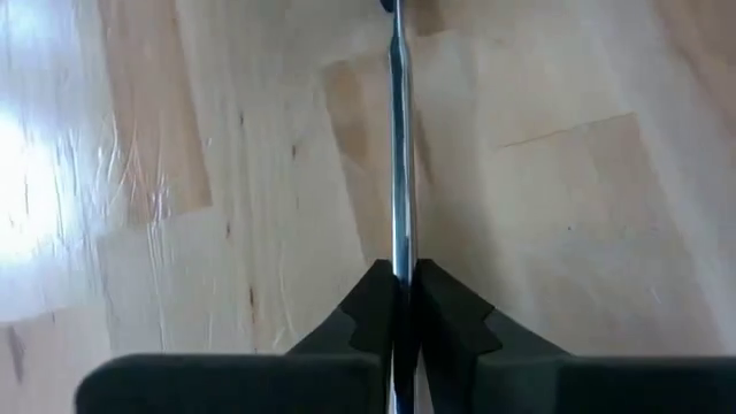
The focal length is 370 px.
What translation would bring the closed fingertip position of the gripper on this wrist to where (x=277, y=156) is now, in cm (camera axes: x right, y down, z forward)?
(-3.9, -3.5, 0.4)

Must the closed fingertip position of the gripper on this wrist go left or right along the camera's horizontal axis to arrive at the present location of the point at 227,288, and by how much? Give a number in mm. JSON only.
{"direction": "left", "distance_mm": 53}

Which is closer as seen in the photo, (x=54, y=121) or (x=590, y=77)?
(x=590, y=77)

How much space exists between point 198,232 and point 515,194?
9.5 centimetres

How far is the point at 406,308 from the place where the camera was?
0.302 feet

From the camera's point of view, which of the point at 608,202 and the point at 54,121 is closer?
the point at 608,202

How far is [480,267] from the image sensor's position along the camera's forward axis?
0.336ft

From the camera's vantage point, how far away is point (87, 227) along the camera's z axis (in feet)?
0.393

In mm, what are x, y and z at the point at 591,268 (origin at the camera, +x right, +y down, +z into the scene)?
(59, 15, 99)

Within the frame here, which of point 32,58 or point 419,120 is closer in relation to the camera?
point 419,120

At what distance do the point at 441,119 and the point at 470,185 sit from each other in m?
0.021

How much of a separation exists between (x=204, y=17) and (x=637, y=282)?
153 mm

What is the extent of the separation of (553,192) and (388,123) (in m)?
0.050

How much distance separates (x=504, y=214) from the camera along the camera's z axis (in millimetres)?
103

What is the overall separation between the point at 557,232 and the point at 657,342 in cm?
3.7

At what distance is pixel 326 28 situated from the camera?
11.6cm

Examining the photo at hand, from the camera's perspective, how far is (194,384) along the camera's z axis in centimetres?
3.5

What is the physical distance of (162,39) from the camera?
124mm

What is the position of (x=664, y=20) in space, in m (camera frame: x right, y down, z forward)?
(0.082, -0.053, 0.103)

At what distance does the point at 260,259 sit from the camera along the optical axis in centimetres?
11.1

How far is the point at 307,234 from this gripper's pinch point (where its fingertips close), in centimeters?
3.1

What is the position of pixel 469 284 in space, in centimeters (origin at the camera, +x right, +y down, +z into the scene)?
(2.7, 2.0, 10.2)

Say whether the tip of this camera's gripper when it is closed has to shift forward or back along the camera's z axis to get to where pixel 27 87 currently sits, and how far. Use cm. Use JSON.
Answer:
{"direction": "forward", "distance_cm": 1.9}

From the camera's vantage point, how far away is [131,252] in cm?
11.7

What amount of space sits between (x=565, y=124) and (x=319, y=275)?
8.2 cm
